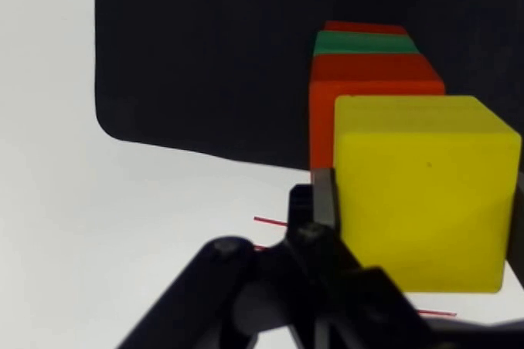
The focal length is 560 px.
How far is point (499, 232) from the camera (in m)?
0.161
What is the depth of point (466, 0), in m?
0.344
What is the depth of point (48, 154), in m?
0.396
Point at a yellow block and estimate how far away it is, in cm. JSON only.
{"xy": [425, 147], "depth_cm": 15.5}
